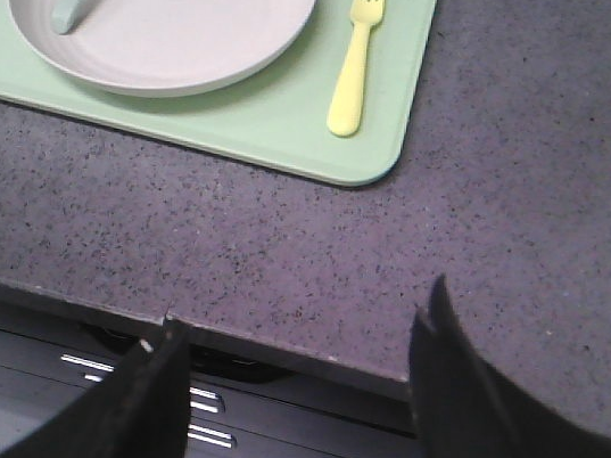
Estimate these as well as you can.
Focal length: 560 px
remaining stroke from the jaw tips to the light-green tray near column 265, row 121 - 28 cm
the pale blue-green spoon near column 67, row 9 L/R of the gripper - Left
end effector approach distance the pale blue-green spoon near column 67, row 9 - 34 cm
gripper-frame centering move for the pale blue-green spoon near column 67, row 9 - Left: 16 cm and up: 6 cm
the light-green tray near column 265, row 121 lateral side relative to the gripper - Left
